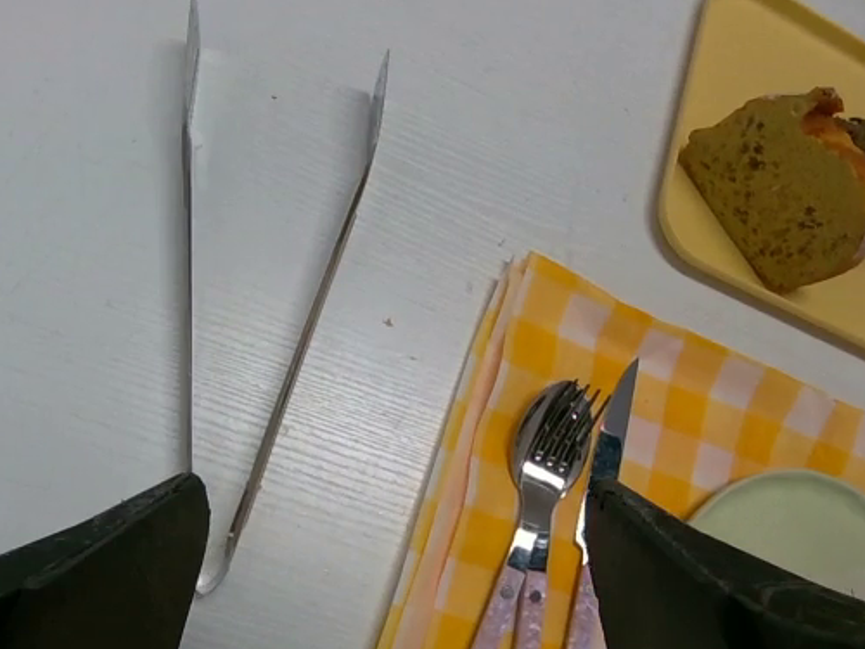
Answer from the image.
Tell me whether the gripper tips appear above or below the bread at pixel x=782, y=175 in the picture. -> below
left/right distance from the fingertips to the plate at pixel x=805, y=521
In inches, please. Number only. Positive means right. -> 9.1
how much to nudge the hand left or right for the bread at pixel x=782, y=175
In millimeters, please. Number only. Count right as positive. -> 206
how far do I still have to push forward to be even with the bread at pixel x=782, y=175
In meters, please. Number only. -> 0.259
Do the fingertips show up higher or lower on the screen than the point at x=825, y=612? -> higher
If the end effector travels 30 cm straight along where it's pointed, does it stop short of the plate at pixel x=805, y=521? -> no
